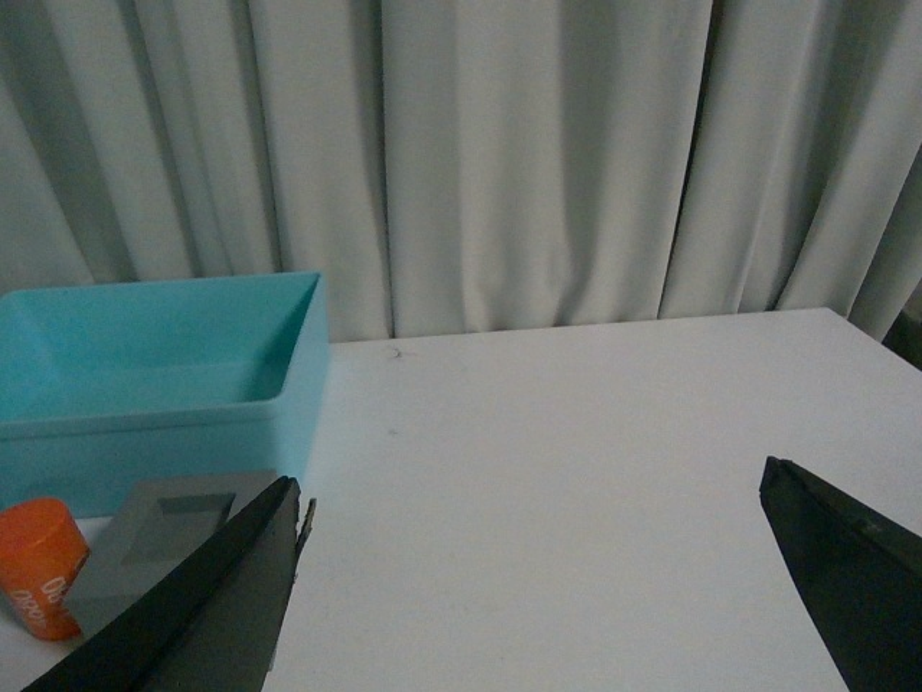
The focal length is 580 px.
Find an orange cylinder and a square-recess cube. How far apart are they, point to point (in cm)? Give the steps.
Orange cylinder: pixel (39, 567), depth ~ 33.7 cm
Square-recess cube: pixel (166, 526), depth ~ 35.9 cm
Difference in the image plane ~ 6.6 cm
Depth difference = 35.9 - 33.7 = 2.2 cm
Total distance = sqrt(difference in the image plane**2 + depth difference**2) = sqrt(6.6**2 + 2.2**2) = 7.0 cm
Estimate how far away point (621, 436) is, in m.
0.535
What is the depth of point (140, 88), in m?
0.517
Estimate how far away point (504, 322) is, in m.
0.712
